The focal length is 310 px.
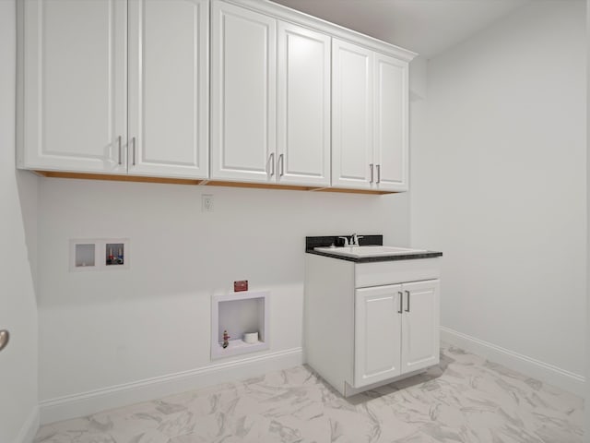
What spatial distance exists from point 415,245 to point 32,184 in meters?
3.06

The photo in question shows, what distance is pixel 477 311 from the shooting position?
8.86 feet

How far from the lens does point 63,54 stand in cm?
149

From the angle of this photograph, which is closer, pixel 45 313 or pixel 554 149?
pixel 45 313

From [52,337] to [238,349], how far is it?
1.11m

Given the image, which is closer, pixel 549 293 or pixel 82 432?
pixel 82 432

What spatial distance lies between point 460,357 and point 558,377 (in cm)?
64

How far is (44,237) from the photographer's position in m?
1.73

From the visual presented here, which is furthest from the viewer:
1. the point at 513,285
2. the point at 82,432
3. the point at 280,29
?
the point at 513,285

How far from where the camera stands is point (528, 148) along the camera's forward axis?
2.33 m

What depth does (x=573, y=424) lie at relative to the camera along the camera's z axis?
1.73 meters

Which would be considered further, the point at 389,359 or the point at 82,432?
the point at 389,359

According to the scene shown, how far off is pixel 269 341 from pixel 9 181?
5.97 ft

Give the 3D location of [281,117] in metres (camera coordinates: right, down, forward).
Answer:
(-0.09, -0.67, 2.01)

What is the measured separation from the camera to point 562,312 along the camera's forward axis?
7.04 ft

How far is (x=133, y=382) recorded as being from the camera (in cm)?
194

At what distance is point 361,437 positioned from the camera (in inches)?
64.4

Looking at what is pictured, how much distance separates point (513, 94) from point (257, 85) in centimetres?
202

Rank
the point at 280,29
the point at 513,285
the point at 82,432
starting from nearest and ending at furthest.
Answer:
the point at 82,432
the point at 280,29
the point at 513,285

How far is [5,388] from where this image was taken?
4.37ft

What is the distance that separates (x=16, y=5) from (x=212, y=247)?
61.7 inches

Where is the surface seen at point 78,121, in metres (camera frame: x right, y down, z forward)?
(-1.06, -0.49, 1.52)

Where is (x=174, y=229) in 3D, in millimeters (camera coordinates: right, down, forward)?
(-800, 52, 2053)
